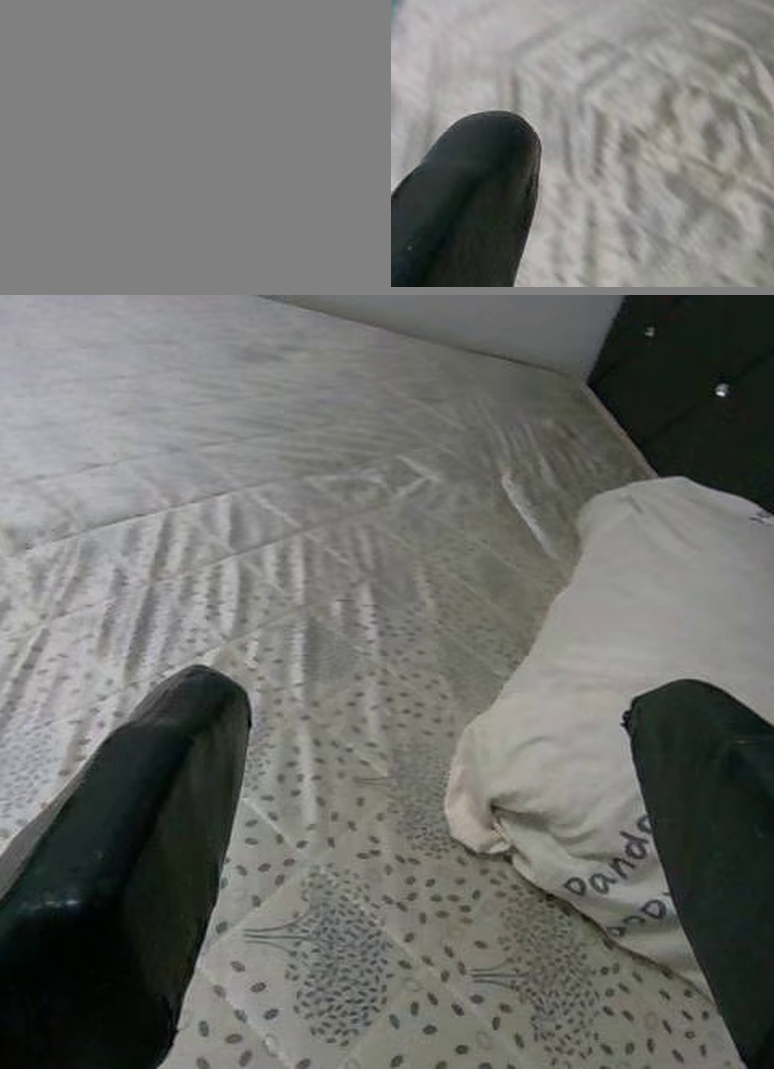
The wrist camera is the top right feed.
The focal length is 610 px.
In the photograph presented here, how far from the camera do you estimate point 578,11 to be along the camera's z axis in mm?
748

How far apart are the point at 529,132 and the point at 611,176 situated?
1.471ft

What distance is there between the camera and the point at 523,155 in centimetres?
9.8

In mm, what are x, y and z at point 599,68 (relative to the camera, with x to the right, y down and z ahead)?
(18, -82, 664)

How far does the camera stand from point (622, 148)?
0.57m

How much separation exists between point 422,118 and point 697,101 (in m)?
0.27

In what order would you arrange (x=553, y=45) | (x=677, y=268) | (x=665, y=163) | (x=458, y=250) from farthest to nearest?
(x=553, y=45) → (x=665, y=163) → (x=677, y=268) → (x=458, y=250)

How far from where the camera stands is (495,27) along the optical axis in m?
0.72

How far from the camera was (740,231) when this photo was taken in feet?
1.63

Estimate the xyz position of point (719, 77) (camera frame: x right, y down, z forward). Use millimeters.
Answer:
(152, -73, 652)

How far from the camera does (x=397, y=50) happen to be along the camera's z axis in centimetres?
68.2

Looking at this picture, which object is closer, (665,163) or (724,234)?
(724,234)

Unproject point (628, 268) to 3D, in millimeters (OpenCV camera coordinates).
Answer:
(36, 97, 476)

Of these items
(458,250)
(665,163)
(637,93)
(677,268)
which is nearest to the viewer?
(458,250)

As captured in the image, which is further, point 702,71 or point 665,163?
point 702,71

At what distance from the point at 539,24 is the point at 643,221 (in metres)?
0.32

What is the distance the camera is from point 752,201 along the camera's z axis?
52.0 cm

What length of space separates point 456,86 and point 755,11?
1.261 ft

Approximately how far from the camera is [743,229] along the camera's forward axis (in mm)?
498

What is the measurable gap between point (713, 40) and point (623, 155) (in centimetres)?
22.6

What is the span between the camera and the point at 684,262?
0.48m

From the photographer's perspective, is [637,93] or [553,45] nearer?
[637,93]

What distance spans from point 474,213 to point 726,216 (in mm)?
454
